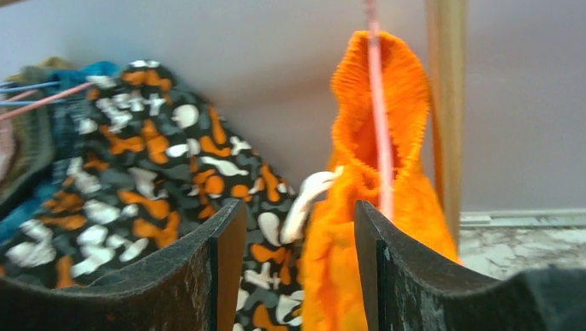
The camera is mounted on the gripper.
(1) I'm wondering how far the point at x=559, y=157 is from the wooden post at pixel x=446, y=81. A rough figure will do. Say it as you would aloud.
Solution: thirty-eight centimetres
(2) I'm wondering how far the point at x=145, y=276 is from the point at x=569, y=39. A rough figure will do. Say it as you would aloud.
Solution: forty-seven centimetres
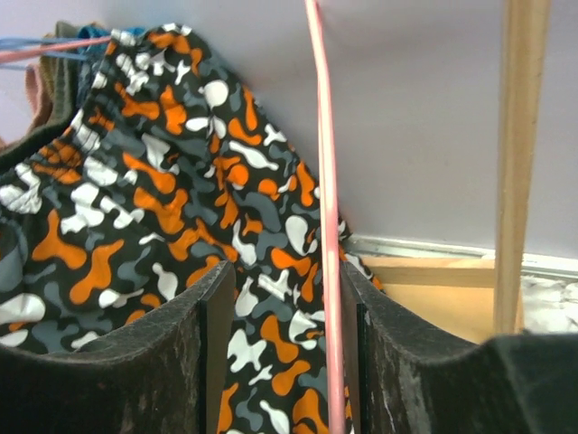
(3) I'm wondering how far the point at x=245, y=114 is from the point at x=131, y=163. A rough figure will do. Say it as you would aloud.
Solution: seventeen centimetres
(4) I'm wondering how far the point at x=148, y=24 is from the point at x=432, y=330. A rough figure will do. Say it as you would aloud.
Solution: fifty-two centimetres
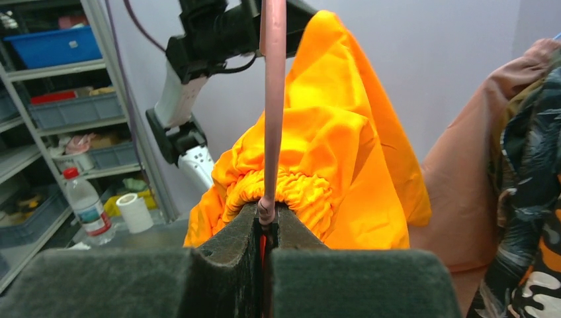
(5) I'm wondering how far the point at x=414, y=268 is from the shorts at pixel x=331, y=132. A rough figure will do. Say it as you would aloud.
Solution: fourteen centimetres
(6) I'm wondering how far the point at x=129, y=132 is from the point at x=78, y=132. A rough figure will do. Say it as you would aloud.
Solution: thirty-six centimetres
